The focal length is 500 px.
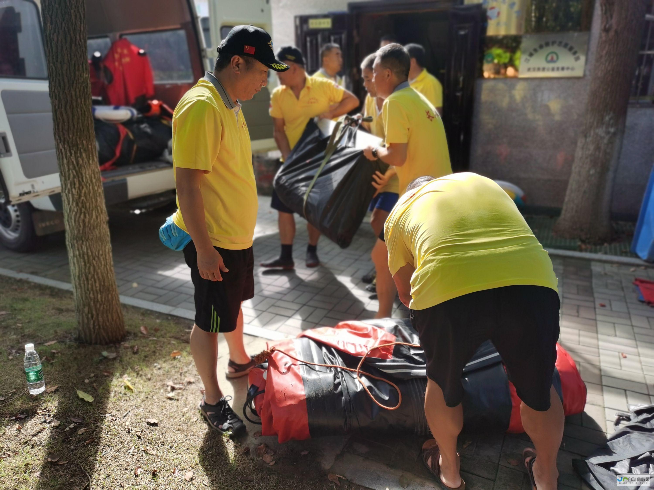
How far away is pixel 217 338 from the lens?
3217mm

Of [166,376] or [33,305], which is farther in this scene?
[33,305]

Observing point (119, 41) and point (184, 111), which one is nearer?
point (184, 111)

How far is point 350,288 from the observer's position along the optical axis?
4.67 meters

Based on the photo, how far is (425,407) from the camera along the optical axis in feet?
7.32

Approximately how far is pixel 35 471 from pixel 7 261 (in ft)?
12.0

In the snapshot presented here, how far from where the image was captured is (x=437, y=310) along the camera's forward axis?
77.7 inches

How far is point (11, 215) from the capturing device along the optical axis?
18.0ft

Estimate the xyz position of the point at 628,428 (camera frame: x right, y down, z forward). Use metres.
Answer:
(1.55, 0.95, 2.59)

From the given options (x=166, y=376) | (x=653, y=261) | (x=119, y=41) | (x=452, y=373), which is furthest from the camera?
(x=119, y=41)

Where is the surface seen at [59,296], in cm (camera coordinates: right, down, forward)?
(-235, 45, 440)

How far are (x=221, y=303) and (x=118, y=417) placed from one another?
3.06 ft

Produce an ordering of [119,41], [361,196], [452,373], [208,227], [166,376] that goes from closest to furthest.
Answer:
[452,373] < [208,227] < [166,376] < [361,196] < [119,41]

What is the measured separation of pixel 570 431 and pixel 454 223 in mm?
1544

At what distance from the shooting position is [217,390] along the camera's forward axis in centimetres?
279

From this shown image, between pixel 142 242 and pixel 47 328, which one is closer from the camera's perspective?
pixel 47 328

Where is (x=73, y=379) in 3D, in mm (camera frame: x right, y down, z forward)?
(-1555, 827, 3076)

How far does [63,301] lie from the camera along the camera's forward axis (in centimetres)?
428

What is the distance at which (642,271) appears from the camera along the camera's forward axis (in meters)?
5.02

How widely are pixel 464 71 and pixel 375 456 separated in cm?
570

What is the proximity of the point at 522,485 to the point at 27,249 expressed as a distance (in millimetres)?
5443

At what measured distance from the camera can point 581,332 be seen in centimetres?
382

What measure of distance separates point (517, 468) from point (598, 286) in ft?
9.21
